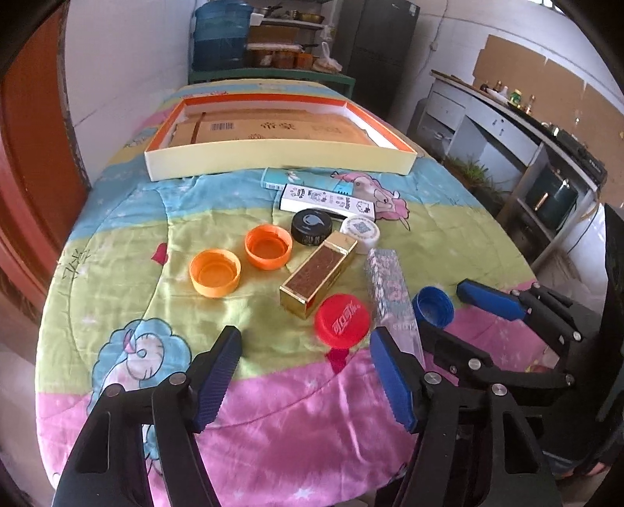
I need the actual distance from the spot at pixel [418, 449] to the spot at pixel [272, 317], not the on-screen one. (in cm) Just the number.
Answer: 10.2
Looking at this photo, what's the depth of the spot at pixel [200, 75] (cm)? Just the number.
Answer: 73.6
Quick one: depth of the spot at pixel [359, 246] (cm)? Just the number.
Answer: 16.6
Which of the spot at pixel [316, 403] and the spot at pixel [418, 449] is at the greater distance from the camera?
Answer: spot at pixel [316, 403]
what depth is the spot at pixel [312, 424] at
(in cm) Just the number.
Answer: 9.8
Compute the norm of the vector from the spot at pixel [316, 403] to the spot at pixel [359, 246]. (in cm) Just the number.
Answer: 10.7
